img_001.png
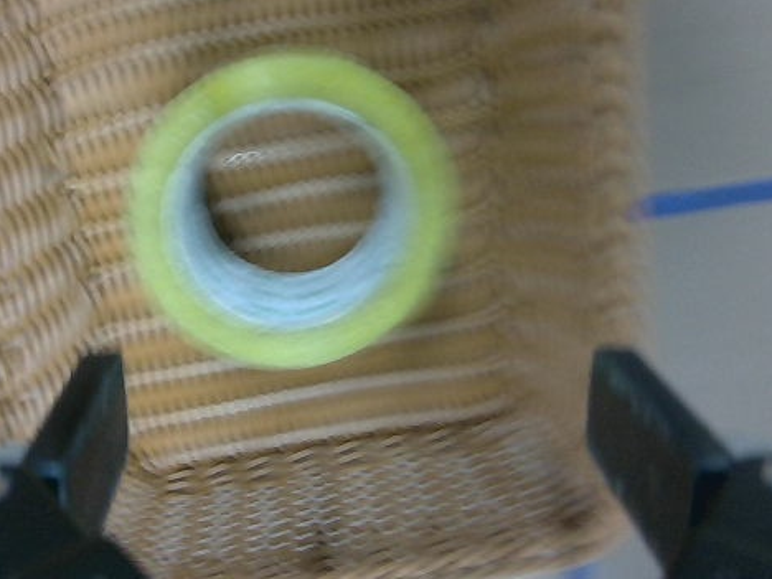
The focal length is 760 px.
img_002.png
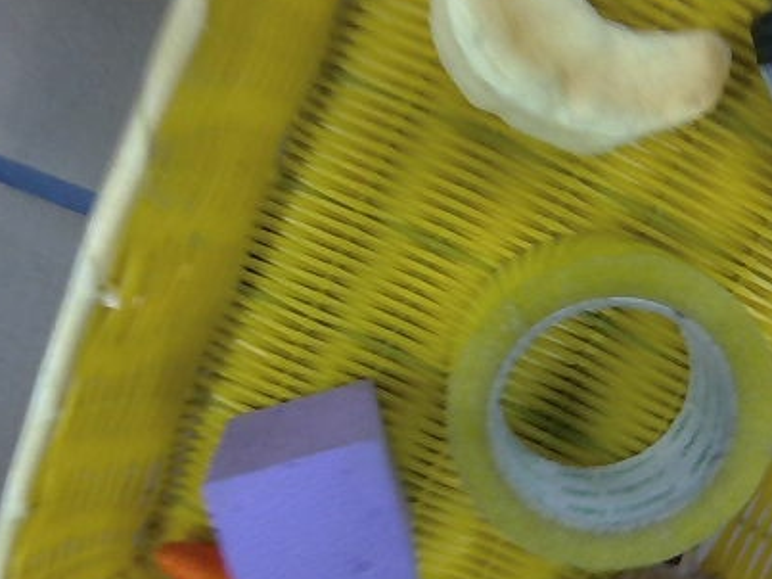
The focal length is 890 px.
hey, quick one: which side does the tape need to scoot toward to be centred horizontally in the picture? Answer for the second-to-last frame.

Right.

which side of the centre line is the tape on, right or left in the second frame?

Right.

